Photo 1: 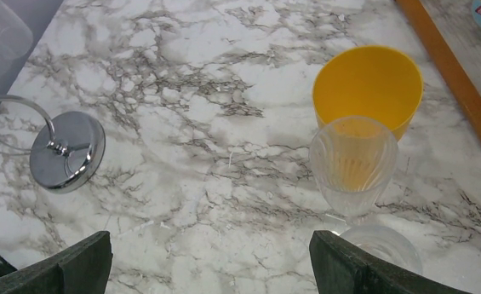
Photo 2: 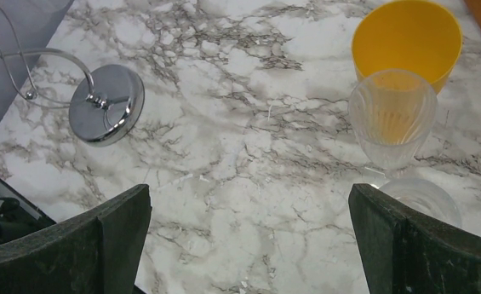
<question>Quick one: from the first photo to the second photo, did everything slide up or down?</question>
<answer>Up.</answer>
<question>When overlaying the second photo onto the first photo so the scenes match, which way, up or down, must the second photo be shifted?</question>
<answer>Down.</answer>
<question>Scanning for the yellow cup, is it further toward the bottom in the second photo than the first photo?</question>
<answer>No.</answer>
